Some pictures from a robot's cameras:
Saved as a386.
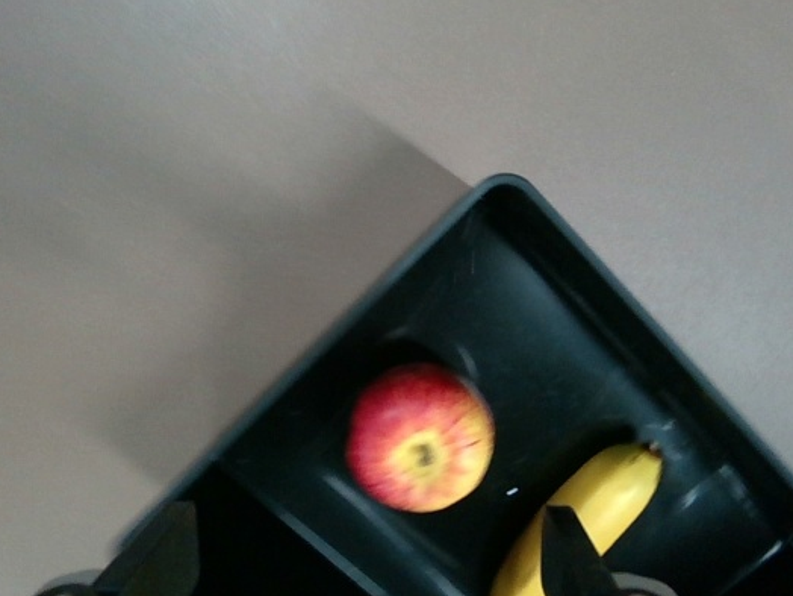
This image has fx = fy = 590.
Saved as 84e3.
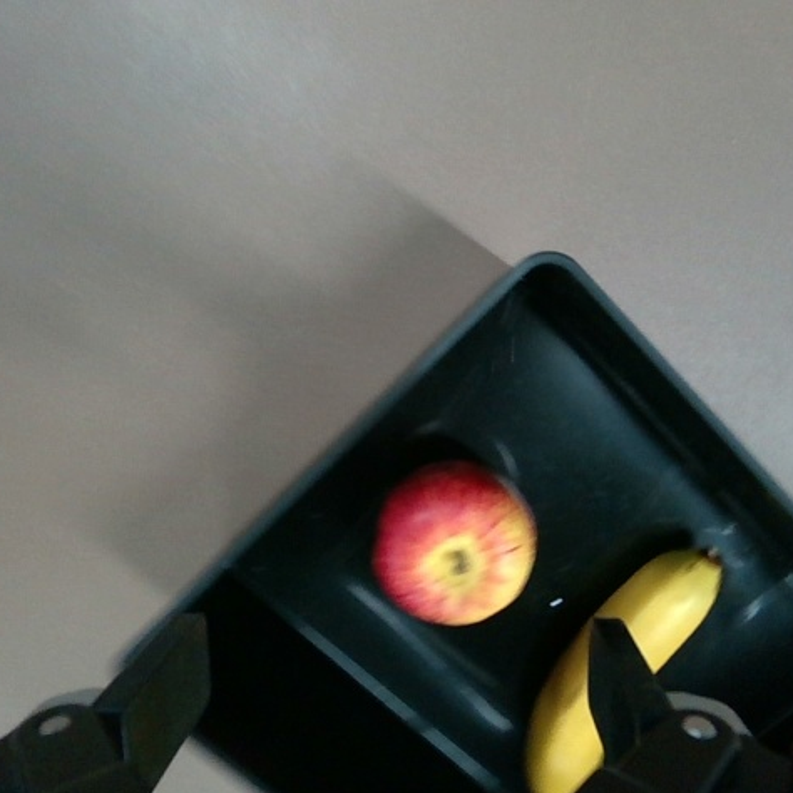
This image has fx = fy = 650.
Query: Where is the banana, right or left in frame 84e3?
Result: Right
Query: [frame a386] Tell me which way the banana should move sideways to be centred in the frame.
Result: Left
